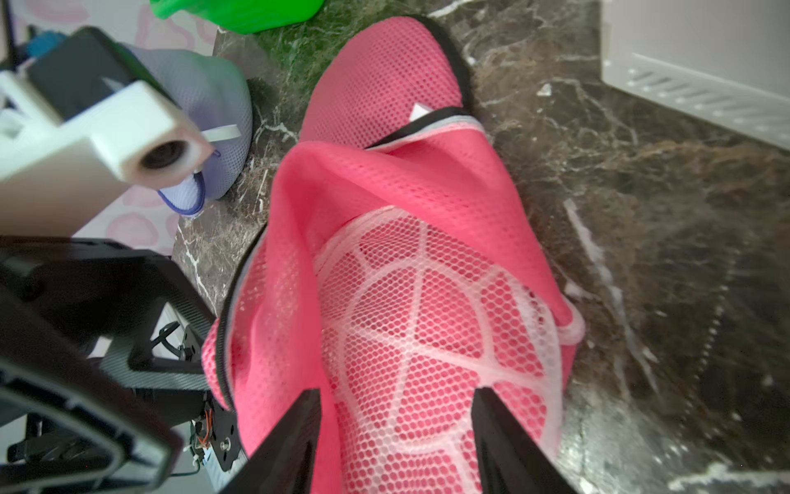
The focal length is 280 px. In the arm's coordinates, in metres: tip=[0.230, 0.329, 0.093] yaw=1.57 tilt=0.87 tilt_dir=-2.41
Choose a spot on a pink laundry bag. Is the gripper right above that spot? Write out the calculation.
Pink laundry bag: pixel (396, 302)
Spot straight below the gripper: (452, 376)
Error right in the image ≈ -0.031 m
Error up in the image ≈ 0.031 m
Image right, in the arm's axes = (cos(yaw), sin(yaw)) = (cos(1.57), sin(1.57)) = (0.001, 1.000)
Image up, in the arm's axes = (-sin(yaw), cos(yaw)) = (-1.000, 0.001)
Move = error right × image right + error up × image up = -0.031 × (0.001, 1.000) + 0.031 × (-1.000, 0.001) = (-0.031, -0.031) m
Target = tip + move = (0.230, 0.329) + (-0.031, -0.031) = (0.199, 0.298) m
Length of the move = √((-0.031)² + (-0.031)²) = 0.044 m
Lined up (within 0.02 m)? 0.044 ≥ 0.02, so no
